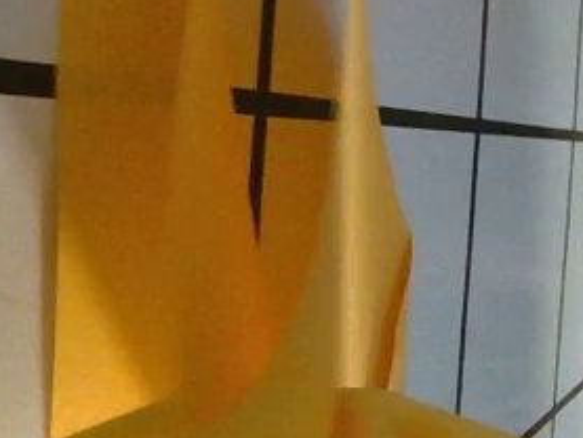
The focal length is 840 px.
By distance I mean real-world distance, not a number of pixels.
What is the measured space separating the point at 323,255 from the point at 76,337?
5.9 cm

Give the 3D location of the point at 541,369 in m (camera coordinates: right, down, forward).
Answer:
(0.086, 0.051, 0.294)

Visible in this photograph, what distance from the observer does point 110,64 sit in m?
0.103

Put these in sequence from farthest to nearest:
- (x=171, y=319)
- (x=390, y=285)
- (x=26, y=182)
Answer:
(x=390, y=285), (x=171, y=319), (x=26, y=182)

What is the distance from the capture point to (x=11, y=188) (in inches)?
3.68

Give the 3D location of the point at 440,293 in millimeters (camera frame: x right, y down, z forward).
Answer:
(36, 18, 207)

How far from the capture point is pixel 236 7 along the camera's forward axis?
124mm

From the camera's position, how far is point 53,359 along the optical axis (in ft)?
0.337

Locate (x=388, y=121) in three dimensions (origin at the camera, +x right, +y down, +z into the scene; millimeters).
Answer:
(20, -20, 172)

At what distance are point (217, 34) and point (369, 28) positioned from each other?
0.049m

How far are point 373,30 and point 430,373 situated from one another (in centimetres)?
8.8

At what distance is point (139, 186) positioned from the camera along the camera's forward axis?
11.0 centimetres

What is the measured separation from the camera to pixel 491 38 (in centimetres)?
22.0

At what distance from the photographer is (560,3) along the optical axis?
27.1 cm

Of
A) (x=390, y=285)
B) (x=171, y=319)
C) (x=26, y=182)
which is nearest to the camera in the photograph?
(x=26, y=182)

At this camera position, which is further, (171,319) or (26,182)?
(171,319)

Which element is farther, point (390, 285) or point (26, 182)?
point (390, 285)

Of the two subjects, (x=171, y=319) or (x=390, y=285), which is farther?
(x=390, y=285)

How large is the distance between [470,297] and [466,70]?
0.061 meters

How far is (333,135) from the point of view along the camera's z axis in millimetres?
154

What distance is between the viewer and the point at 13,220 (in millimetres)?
95

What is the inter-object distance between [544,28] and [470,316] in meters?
0.097

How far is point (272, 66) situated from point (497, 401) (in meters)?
0.158
